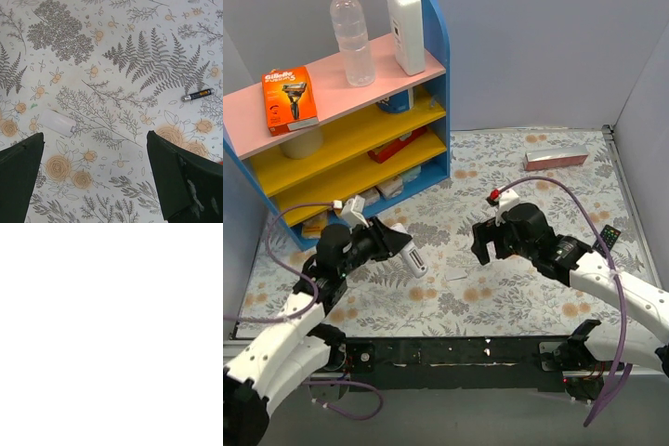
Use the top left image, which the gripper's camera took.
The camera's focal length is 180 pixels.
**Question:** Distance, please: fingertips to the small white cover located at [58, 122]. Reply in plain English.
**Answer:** 0.148 metres, roughly.

